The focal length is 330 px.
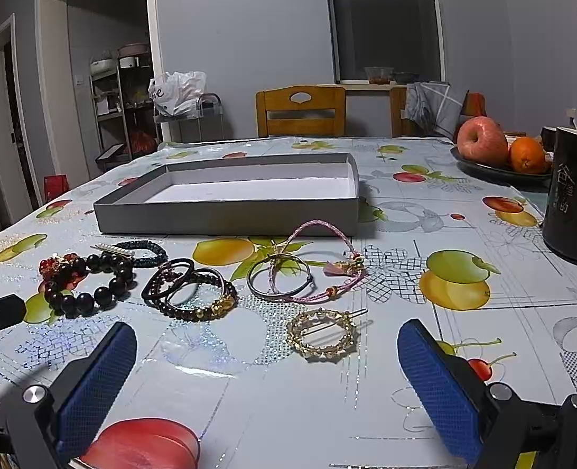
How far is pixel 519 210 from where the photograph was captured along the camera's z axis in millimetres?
341

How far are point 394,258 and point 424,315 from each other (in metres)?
0.075

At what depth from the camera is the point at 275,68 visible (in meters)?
1.426

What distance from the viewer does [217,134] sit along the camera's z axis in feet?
5.391

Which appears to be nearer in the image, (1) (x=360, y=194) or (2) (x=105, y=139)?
(1) (x=360, y=194)

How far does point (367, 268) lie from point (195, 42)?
1.659 meters

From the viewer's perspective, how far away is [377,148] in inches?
26.85

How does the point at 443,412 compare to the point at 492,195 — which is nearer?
the point at 443,412

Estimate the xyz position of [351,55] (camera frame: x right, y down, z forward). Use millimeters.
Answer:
(323, -871, 1404)

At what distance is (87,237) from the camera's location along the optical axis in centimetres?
34.0

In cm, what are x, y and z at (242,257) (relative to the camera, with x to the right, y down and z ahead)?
(-3.9, 2.0, 27.8)

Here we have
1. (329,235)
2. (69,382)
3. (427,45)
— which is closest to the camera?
(69,382)

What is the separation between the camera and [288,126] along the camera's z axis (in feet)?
4.667

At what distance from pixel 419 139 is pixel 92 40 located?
2.860m

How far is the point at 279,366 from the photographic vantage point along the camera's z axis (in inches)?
6.46

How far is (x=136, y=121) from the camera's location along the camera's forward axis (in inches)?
100.94

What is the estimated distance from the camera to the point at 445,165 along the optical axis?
0.535m

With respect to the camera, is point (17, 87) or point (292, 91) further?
point (17, 87)

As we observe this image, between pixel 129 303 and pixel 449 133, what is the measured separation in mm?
1325

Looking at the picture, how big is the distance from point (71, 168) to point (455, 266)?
278.2cm

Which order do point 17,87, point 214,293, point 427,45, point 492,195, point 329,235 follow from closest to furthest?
point 214,293 → point 329,235 → point 492,195 → point 427,45 → point 17,87

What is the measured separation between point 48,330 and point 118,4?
340.7 cm

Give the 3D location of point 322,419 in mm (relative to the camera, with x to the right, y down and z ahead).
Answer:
(17, 84, 132)
